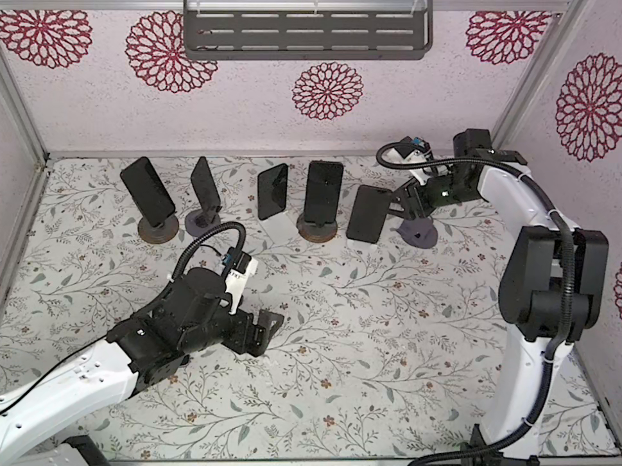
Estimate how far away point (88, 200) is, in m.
1.147
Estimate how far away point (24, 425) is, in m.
0.457
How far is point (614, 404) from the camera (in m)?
0.883
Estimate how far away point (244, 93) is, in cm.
114.8
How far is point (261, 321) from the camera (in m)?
0.713
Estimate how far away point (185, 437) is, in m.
0.814
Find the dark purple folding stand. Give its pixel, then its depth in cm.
(422, 233), 103.1 cm
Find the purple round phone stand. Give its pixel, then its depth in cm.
(196, 221), 108.9 cm
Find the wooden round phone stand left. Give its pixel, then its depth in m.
(151, 234), 1.062 m
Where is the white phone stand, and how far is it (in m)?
(282, 231), 1.085 m
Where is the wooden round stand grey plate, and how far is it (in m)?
(316, 233), 1.081 m
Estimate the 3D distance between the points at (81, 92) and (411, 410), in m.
0.969
